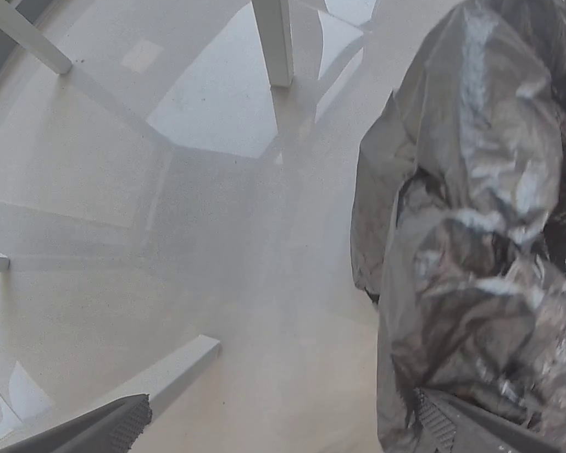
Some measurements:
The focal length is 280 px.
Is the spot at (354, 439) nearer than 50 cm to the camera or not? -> Yes
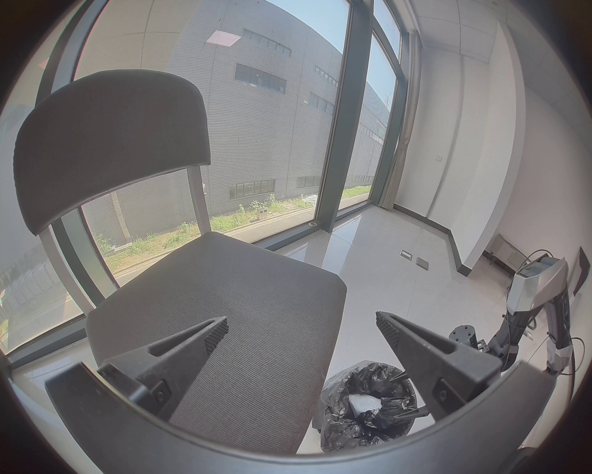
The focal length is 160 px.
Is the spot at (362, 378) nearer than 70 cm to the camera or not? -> Yes
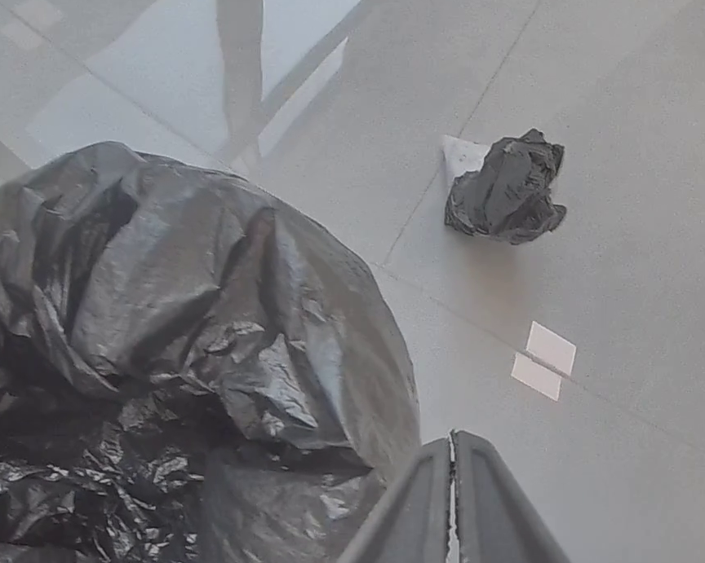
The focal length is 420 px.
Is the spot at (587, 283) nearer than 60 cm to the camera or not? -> Yes
